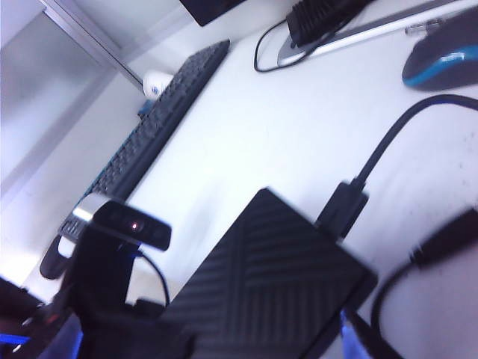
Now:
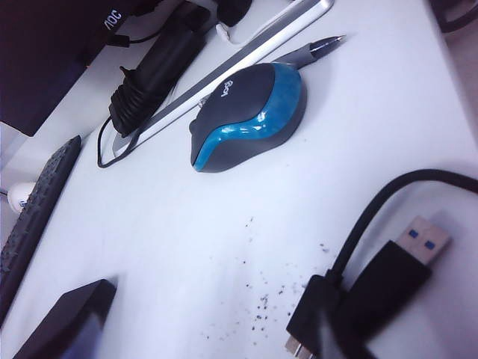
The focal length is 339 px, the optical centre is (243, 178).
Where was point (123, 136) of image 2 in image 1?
[294, 46]
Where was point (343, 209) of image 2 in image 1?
out of view
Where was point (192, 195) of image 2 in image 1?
[388, 108]
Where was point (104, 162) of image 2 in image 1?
[262, 67]
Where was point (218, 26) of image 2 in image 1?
out of view
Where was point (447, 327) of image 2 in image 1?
out of view
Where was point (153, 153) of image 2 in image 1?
[331, 67]
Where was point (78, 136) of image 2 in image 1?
[228, 40]
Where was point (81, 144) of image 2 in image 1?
[228, 49]
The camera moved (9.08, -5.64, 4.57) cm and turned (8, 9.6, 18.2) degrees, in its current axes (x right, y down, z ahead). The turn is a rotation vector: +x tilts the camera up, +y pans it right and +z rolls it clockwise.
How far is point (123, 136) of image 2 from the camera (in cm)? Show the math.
In image 1: (294, 46)
Lens distortion: small
Corrected for the turn = (294, 46) rotated by (-8, -9.6, -18.2) degrees = (202, 98)
Disparity in x = 202 − 123 = 79 px
Pixels from centre = 202 − 243 = -41 px
Depth = (focal length × move right − pixels from centre × move ahead) ÷ disparity = (339 × 9.08 − (-41) × 4.57) ÷ 79 = (3078.12 − (-187.37)) ÷ 79 = 3265.49 ÷ 79 = 41.3 cm
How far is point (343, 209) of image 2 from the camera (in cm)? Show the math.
In image 1: out of view, so can't triangulate
Depth by eye ≈ 15.2 cm
